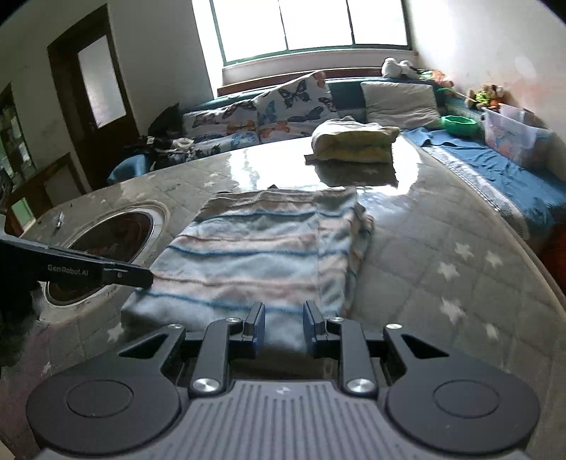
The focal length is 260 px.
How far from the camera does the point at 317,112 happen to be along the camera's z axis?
1730 millimetres

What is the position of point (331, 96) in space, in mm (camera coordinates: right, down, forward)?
(361, -1100, 1702)

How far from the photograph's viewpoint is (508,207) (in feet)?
2.461

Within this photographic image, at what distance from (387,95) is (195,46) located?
157.7cm

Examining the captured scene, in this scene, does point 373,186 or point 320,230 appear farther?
point 373,186

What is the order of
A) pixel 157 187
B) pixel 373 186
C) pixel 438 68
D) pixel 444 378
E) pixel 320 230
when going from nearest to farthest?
pixel 444 378
pixel 320 230
pixel 373 186
pixel 157 187
pixel 438 68

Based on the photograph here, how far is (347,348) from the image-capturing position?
2.99 inches

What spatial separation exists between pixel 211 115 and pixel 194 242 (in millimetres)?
1844

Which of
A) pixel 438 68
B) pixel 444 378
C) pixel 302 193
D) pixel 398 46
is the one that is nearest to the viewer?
pixel 444 378

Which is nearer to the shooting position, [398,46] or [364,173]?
[364,173]

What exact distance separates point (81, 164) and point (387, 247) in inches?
123.27

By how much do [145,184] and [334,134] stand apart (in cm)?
45.4

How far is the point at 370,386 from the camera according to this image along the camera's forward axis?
5.6 centimetres

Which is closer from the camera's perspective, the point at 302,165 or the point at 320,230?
the point at 320,230

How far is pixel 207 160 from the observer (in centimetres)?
60.1

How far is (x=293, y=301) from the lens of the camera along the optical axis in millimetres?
189

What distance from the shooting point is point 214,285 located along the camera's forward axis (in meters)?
0.223

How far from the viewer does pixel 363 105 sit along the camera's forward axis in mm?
1773

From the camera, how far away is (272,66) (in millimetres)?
2232

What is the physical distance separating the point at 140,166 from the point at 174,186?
124.7cm

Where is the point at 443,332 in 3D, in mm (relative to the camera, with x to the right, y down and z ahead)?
(125, 66, 171)

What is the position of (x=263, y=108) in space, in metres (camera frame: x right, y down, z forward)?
(-0.141, -1.009, 1.744)

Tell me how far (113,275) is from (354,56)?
2.900 m
